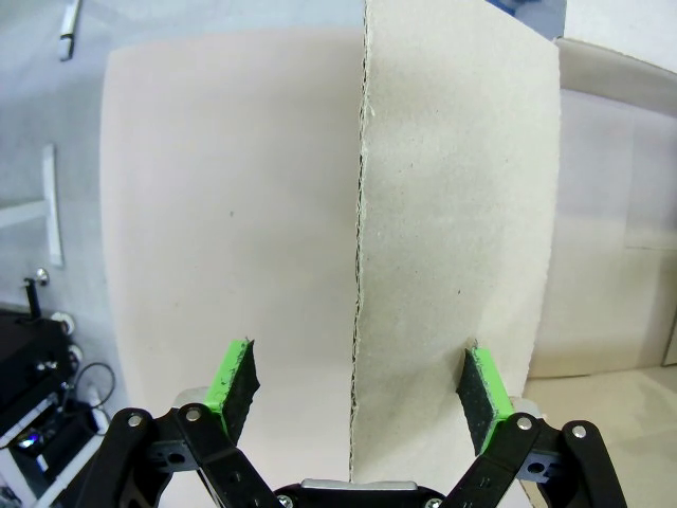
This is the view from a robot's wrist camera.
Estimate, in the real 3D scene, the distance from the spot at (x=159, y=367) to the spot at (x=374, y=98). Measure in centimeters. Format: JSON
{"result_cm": 32.4}
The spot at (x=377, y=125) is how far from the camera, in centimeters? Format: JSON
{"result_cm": 11.1}
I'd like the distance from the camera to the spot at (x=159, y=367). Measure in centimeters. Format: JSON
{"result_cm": 32.9}
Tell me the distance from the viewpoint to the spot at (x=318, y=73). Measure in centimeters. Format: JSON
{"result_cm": 25.7}
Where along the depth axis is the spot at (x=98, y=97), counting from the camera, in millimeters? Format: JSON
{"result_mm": 1080}
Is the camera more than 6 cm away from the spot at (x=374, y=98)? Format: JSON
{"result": true}
